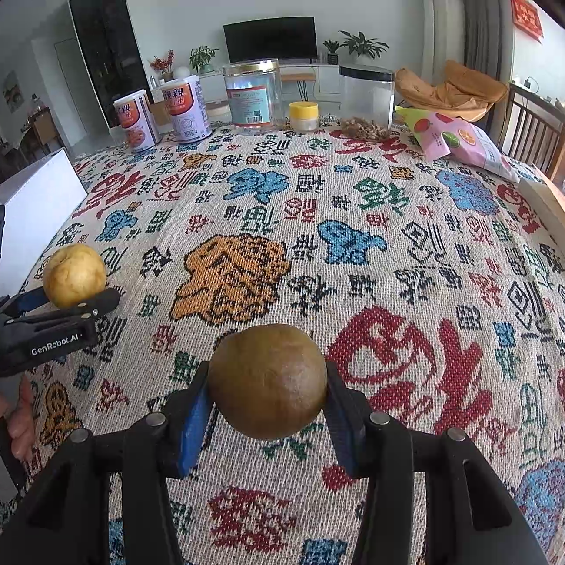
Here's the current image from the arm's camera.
Is it false that the round brown fruit at (74, 275) is closer to the camera than the round brown-green fruit at (267, 373)?
(A) no
(B) yes
B
With only leftward moves allowed in the camera's view, which of the round brown-green fruit at (267, 373) or the round brown fruit at (74, 275) should be moved to close the gap between them?
(A) the round brown fruit
(B) the round brown-green fruit
B
Starting at the camera, which would the arm touch after the shorter straight move, the round brown-green fruit at (267, 373) or the round brown fruit at (74, 275)?
(A) the round brown fruit
(B) the round brown-green fruit
B
Reading the picture as a north-up map, is the round brown fruit at (74, 275) further south than the round brown-green fruit at (267, 373)?
(A) yes
(B) no
B
